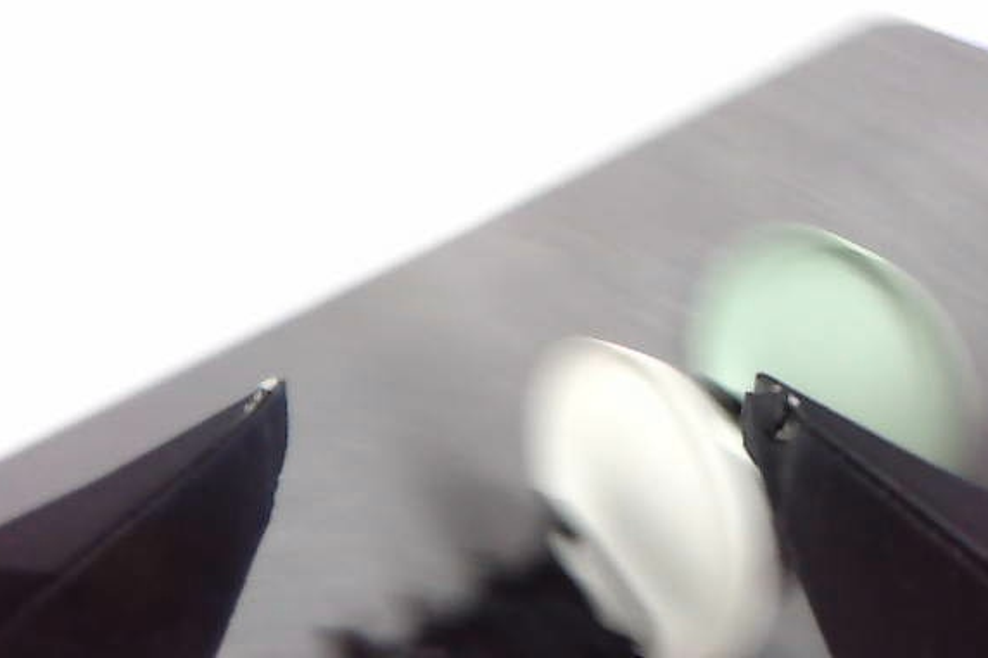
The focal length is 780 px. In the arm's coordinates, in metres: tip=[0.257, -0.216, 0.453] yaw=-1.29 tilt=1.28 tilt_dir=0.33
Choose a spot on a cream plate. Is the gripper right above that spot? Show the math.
Cream plate: at (653, 505)
Where the gripper would land: below the picture
Error right in the picture ≈ 0.021 m
Error up in the picture ≈ 0.219 m
Picture right, in the arm's axes = (cos(yaw), sin(yaw)) = (cos(-1.29), sin(-1.29)) = (0.277, -0.961)
Picture up, in the arm's axes = (-sin(yaw), cos(yaw)) = (0.961, 0.277)
Move = error right · picture right + error up · picture up = 0.021 · (0.277, -0.961) + 0.219 · (0.961, 0.277) = (0.216, 0.040) m
Goal = tip + move = (0.257, -0.216) + (0.216, 0.040) = (0.473, -0.176) m
Distance to move = √(0.216² + 0.040²) = 0.220 m
Lined up (within 0.02 m)? 0.220 ≥ 0.02, so no
